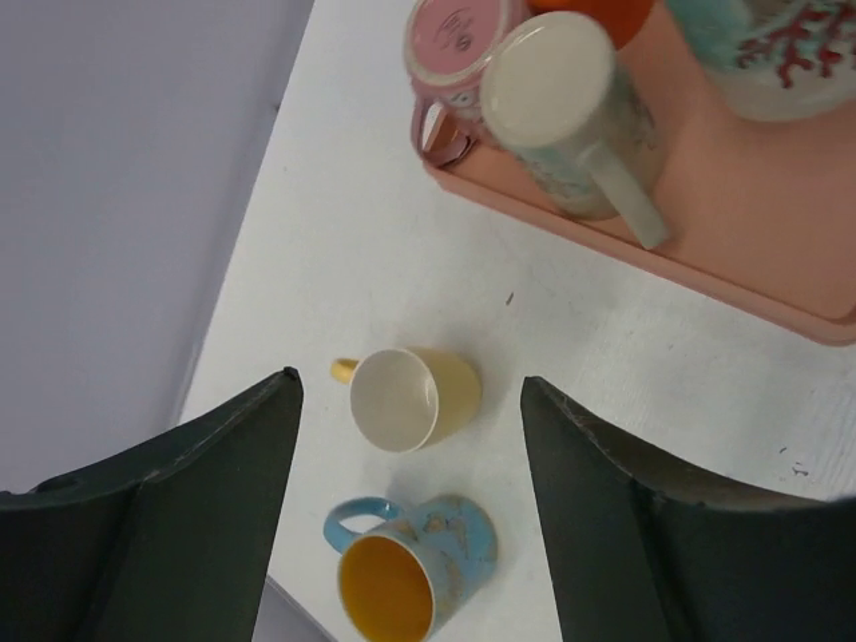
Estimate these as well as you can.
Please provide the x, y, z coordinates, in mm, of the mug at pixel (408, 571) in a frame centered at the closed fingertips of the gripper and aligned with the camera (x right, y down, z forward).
-9, 196, 306
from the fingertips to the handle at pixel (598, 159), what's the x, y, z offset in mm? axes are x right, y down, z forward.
103, -112, 148
